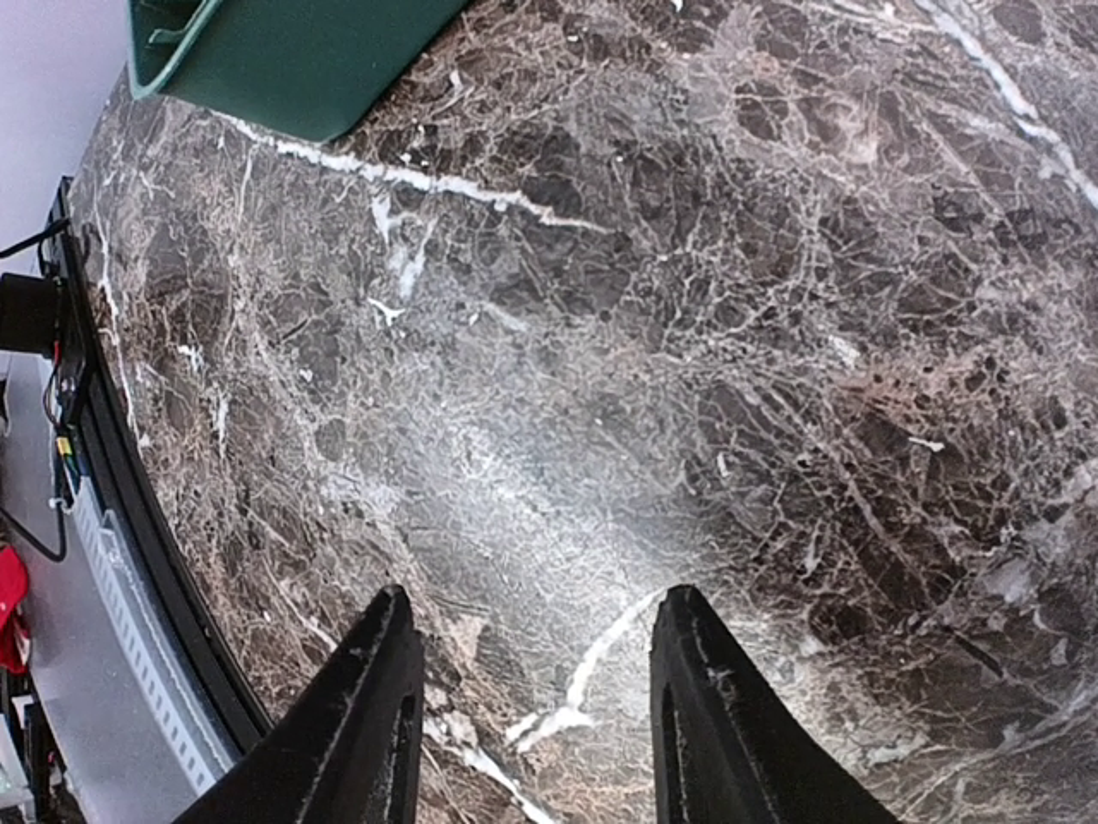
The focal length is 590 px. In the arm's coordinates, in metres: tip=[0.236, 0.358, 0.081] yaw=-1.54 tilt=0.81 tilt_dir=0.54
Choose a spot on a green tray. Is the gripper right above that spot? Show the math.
Green tray: at (295, 67)
Where the gripper would land: (670, 552)
Gap right in the picture ≈ -0.104 m
Gap up in the picture ≈ 0.153 m
Picture right, in the arm's axes = (cos(yaw), sin(yaw)) = (cos(-1.54), sin(-1.54)) = (0.031, -1.000)
Picture up, in the arm's axes = (-sin(yaw), cos(yaw)) = (1.000, 0.031)
Move = gap right × picture right + gap up × picture up = -0.104 × (0.031, -1.000) + 0.153 × (1.000, 0.031) = (0.150, 0.109) m
New position = tip + move = (0.236, 0.358) + (0.150, 0.109) = (0.386, 0.467) m
Distance to move = √(0.150² + 0.109²) = 0.185 m
Lined up (within 0.02 m)? 0.185 ≥ 0.02, so no
